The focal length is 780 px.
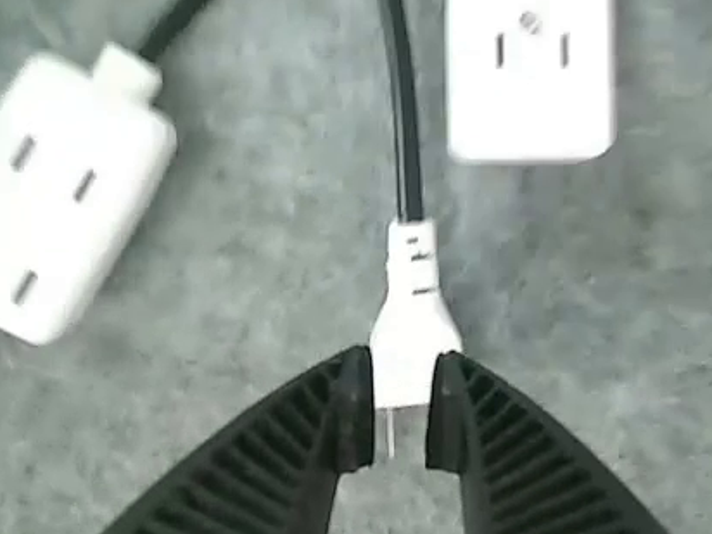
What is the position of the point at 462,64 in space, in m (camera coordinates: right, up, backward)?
(0.020, 0.037, -0.142)

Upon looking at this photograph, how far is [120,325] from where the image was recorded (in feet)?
0.58

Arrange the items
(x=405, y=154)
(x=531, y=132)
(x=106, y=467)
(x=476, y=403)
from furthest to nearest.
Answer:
(x=106, y=467)
(x=405, y=154)
(x=531, y=132)
(x=476, y=403)

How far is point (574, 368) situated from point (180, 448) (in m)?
0.09

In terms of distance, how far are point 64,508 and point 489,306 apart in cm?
10.6

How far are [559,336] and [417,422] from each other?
0.04 m

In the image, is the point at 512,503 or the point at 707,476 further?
the point at 707,476

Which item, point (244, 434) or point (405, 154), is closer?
point (244, 434)

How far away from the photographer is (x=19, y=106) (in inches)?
5.98

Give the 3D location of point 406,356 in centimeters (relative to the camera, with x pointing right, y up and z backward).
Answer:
(1.0, -1.8, -15.3)

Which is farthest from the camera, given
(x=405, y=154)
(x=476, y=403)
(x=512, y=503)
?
(x=405, y=154)

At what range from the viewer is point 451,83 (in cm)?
14.4

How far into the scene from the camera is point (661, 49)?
6.26 inches

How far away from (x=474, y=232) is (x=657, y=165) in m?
0.04

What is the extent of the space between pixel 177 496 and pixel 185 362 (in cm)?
8.3

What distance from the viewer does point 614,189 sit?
165 millimetres

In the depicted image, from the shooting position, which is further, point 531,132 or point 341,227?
point 341,227

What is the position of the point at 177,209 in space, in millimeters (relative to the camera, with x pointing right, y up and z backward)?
(-38, 12, -171)

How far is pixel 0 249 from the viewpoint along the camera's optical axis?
15.6 centimetres

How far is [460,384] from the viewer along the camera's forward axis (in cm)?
12.1

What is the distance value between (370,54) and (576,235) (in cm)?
5.9

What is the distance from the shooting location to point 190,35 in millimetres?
164

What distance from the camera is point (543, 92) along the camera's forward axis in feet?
0.46
